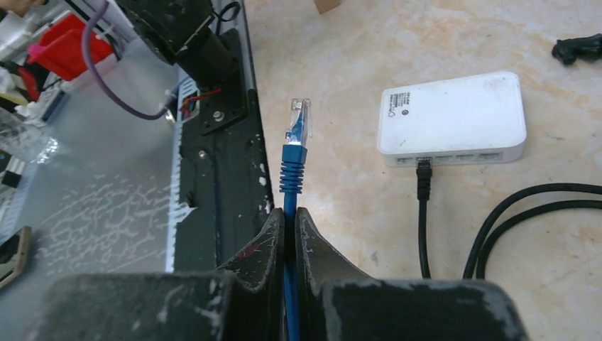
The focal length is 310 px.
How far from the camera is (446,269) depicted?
21.1 cm

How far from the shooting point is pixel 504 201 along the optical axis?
0.207 metres

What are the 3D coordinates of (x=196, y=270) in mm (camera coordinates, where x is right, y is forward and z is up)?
(-102, 298, -95)

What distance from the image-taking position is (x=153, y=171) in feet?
1.331

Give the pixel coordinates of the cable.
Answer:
(292,167)

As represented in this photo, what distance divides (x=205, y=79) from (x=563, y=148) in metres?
0.382

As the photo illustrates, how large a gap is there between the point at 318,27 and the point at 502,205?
312 millimetres

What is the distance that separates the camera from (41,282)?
396mm

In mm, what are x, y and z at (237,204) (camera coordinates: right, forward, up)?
(-66, 320, -33)

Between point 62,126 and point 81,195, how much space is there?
253mm

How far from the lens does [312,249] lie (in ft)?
0.308

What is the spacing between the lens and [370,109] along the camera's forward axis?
30.4cm

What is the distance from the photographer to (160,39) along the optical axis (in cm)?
33.4

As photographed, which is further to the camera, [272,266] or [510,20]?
[510,20]

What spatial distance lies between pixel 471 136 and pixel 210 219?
0.252 meters

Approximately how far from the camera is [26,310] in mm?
382

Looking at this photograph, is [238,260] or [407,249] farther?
[407,249]

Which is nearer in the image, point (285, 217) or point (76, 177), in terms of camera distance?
point (285, 217)
